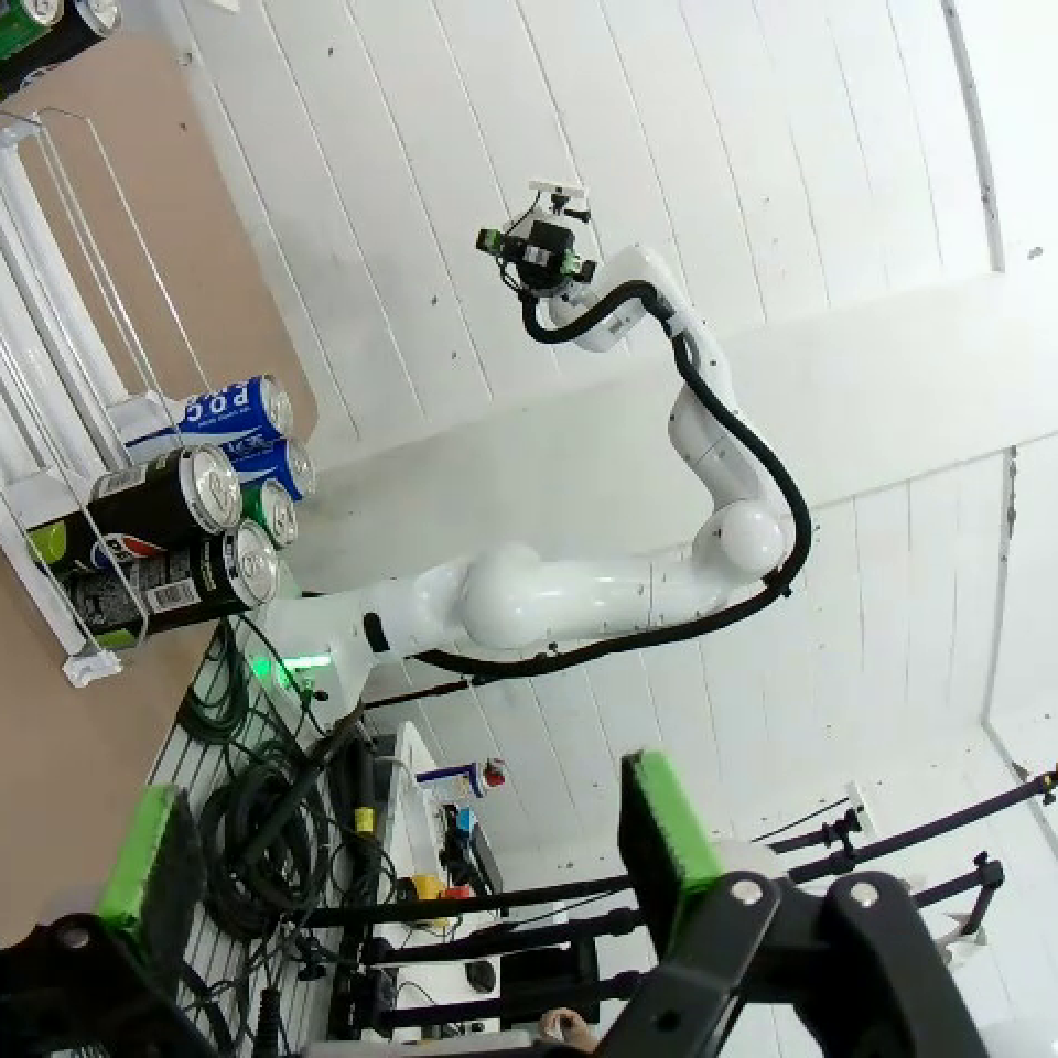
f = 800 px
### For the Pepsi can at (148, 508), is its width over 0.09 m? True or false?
false

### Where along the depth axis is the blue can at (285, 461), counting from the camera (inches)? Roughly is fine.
23 in

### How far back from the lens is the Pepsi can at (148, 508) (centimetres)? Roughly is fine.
44 cm

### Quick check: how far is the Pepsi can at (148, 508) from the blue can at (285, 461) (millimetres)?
168 mm

